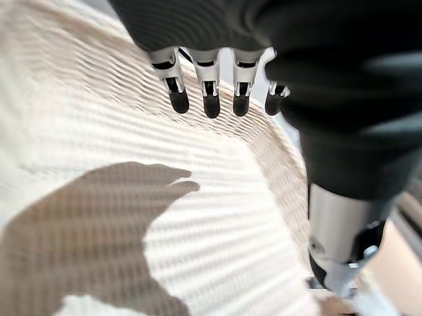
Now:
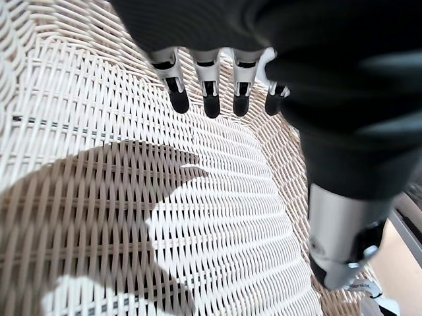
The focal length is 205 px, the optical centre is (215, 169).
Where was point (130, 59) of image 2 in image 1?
[120, 89]
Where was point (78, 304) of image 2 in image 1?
out of view
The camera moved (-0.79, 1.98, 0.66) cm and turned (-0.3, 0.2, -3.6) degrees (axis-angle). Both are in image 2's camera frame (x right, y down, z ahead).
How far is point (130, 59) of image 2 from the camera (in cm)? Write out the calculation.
In image 1: (120, 89)
Lens distortion: small
Corrected for the turn = (120, 89) rotated by (0.3, -0.2, 3.6) degrees = (124, 82)
Parallax in y = 82 - 59 = 23 px
Pixels from centre = 82 - 169 = -87 px
Depth = (focal length × move down - pixels from centre × move ahead) / parallax = (205 × 1.98 - (-87) × 0.66) / 23 = (405.9 - (-57.42)) / 23 = 463.32 / 23 = 20.1 cm
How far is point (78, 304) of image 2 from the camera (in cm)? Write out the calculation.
In image 1: out of view, so can't triangulate
Depth ≈ 10.0 cm
